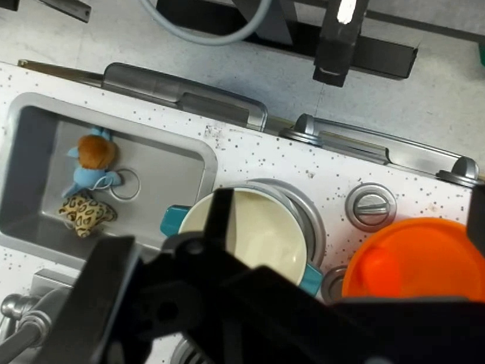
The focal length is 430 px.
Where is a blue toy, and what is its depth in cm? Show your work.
Position in the image: (94, 151)
Edges: (81, 137), (93, 189)
Span in the image = sqrt((93 - 81)^2 + (189 - 137)^2) = 53 px
Real span: about 6.6 cm
Distance from the camera = focal length * real span / span in the image = 430 * 6.6 / 53 = 53.5 cm
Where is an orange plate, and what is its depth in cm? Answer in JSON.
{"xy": [424, 250], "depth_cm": 44.5}
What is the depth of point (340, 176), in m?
0.47
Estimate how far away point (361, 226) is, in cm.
47.3
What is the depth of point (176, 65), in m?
1.06
